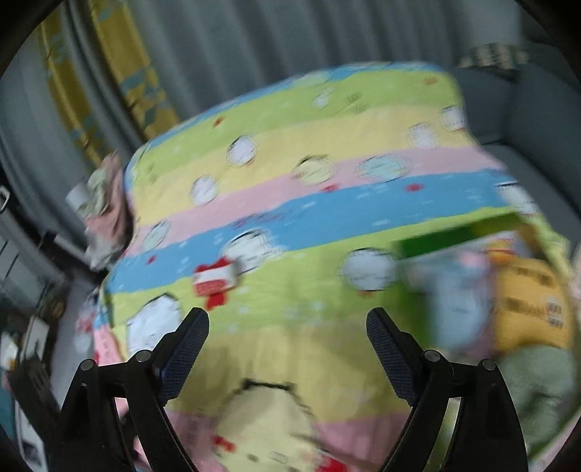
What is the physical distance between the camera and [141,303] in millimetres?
374

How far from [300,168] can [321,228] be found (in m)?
0.208

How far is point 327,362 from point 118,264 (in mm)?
572

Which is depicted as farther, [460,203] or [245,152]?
[245,152]

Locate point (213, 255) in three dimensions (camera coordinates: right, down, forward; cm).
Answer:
(-13.8, 1.2, 39.9)

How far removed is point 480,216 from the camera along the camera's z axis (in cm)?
26.3

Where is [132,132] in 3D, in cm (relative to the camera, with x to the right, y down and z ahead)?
(-70.9, -52.9, 73.6)

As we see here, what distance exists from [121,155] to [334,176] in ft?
3.163

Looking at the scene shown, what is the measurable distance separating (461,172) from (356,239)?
295mm

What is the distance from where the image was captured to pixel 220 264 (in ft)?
1.087

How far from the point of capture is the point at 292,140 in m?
0.483

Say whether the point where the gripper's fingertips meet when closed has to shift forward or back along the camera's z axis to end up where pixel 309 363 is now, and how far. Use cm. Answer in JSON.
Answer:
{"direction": "forward", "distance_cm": 9.8}

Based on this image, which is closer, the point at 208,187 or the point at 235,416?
the point at 235,416

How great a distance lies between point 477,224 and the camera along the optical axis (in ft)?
0.611

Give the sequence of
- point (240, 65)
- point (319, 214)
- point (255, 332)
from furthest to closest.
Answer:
point (240, 65)
point (319, 214)
point (255, 332)

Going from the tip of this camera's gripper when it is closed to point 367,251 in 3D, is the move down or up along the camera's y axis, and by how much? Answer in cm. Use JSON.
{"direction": "up", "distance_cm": 3.3}

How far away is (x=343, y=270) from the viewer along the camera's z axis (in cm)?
29.4

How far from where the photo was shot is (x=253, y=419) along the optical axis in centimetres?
19.7

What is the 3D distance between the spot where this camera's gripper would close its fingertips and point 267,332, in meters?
0.157

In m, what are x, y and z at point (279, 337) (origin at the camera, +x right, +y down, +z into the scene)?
(-0.011, 0.108, 0.259)

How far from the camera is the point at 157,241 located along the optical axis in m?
0.500

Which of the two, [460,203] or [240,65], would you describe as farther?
[240,65]

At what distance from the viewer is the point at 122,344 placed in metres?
0.318

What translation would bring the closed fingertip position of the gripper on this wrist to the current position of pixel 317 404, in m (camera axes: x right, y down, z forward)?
(0.029, 0.126, 0.064)

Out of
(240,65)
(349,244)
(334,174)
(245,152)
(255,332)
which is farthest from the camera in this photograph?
(240,65)

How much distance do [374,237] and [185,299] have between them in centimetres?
32.2

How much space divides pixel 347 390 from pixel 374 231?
224 millimetres
